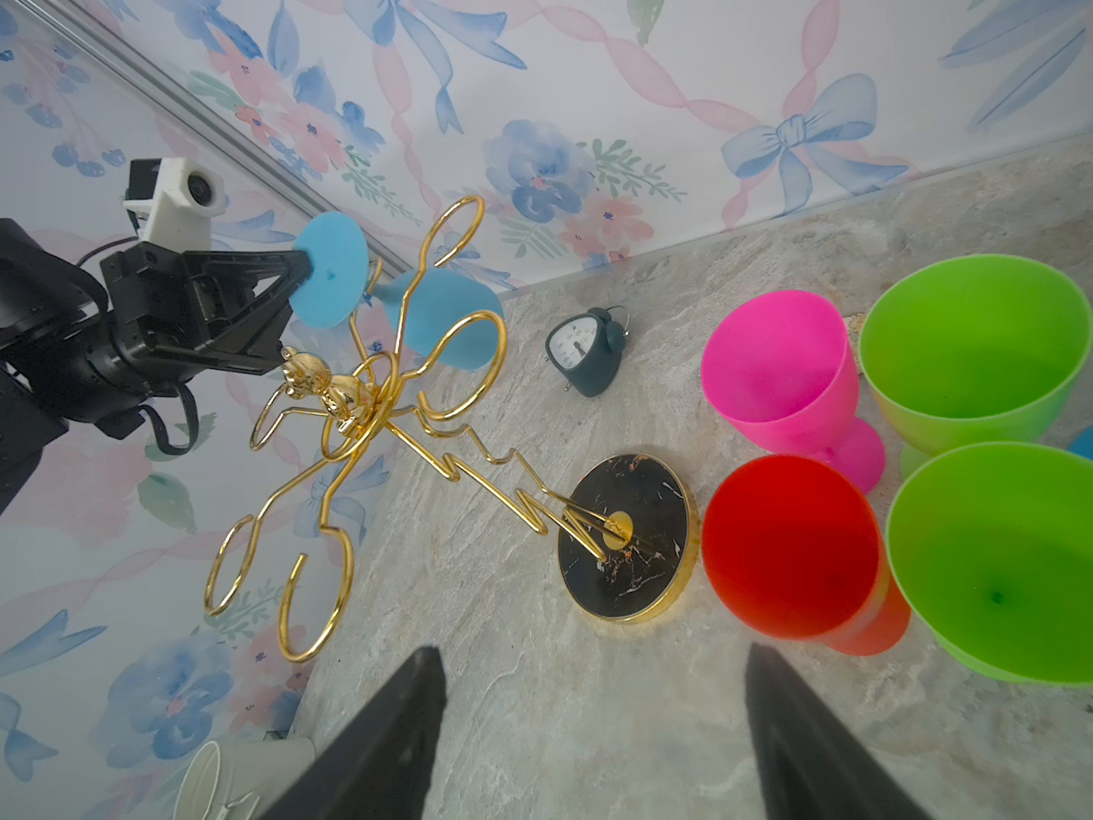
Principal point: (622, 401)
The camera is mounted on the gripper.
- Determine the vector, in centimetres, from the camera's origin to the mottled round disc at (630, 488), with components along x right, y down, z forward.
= (3.8, 7.4, 46.4)
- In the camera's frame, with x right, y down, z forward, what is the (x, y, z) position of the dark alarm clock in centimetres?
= (-0.4, -7.8, 54.5)
